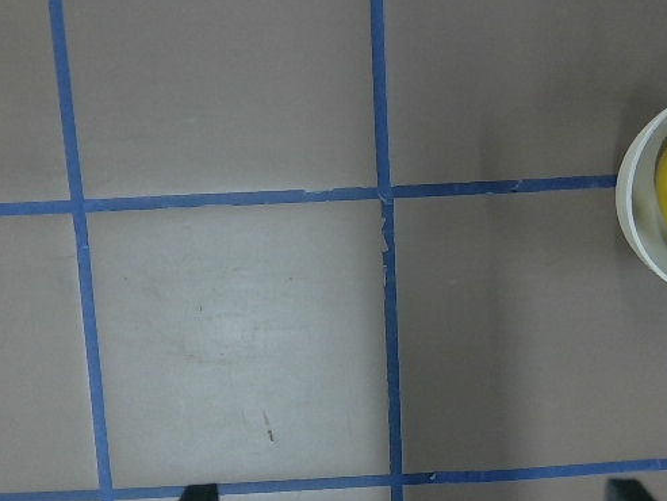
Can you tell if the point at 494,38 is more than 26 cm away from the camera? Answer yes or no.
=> yes
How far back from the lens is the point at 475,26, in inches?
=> Around 18.8 in.
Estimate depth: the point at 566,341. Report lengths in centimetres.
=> Roughly 50.2 cm from the viewpoint.
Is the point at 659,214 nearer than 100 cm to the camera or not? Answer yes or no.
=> yes
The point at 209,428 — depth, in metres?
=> About 0.515 m.
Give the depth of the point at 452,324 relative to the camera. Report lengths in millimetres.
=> Estimated at 502 mm.
